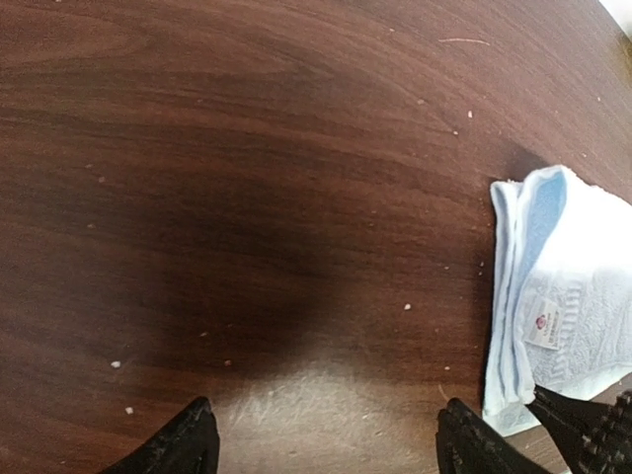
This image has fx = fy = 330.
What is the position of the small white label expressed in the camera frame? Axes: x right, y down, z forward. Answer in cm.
(14.8, 4.6, 18.3)
